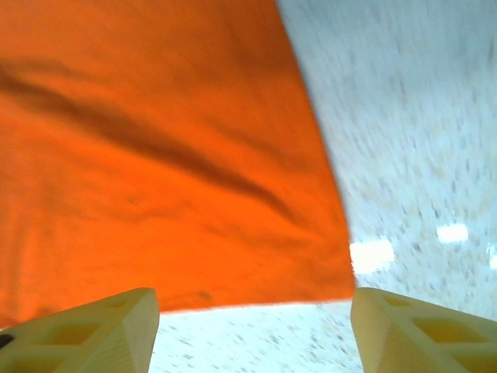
How much more forward travel do the fingers need to be level with the orange cloth seen at (x=165, y=166) in cm? Answer: That'd be 12.3 centimeters.
Is the orange cloth seen at (x=165, y=166) right of the gripper or left of it? Answer: Left!
